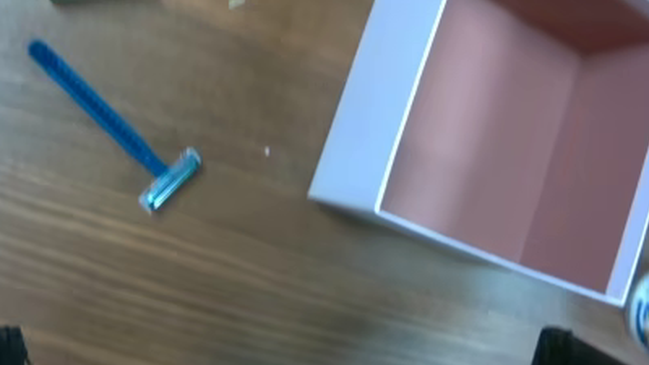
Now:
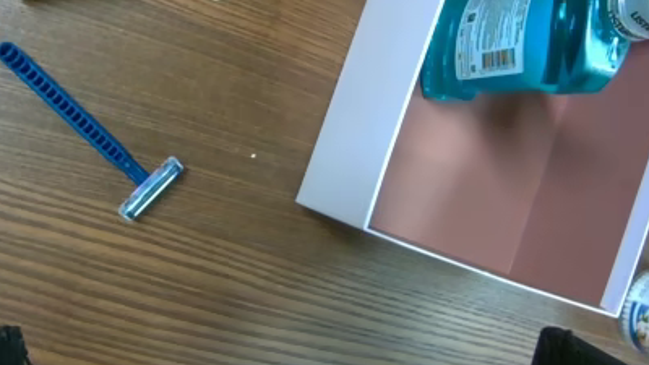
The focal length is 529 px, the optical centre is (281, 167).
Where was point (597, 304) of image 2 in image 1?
[603, 291]
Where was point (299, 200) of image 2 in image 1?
[310, 194]
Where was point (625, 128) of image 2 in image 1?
[623, 126]
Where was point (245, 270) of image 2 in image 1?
[259, 262]
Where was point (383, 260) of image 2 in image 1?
[391, 255]
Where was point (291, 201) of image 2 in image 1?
[303, 196]
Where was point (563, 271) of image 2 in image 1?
[568, 265]
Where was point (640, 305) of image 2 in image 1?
[646, 303]
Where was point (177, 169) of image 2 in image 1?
[195, 163]
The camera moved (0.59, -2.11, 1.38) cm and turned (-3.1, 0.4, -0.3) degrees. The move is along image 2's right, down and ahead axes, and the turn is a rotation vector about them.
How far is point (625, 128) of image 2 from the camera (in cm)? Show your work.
Same point in image 1: (623, 126)
Lens distortion: small
With the camera's turn undone = (623, 126) rotated by (3.1, -0.4, 0.3) degrees = (620, 99)
Parallax in y = 99 − 128 = -29 px
Pixels from centre = 99 − 167 = -68 px
Depth = (focal length × move down − pixels from centre × move ahead) ÷ parallax = (529 × (-2.11) − (-68) × 1.38) ÷ (-29) = (-1116.19 − (-93.84)) ÷ (-29) = -1022.35 ÷ (-29) = 35.3 cm
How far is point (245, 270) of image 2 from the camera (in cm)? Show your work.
Same point in image 1: (259, 262)
Lens distortion: small
With the camera's turn undone = (259, 262) rotated by (3.1, -0.4, 0.3) degrees = (255, 233)
Parallax in y = 233 − 270 = -37 px
Pixels from centre = 233 − 167 = 66 px
Depth = (focal length × move down − pixels from centre × move ahead) ÷ parallax = (529 × (-2.11) − 66 × 1.38) ÷ (-37) = (-1116.19 − 91.08) ÷ (-37) = -1207.27 ÷ (-37) = 32.6 cm
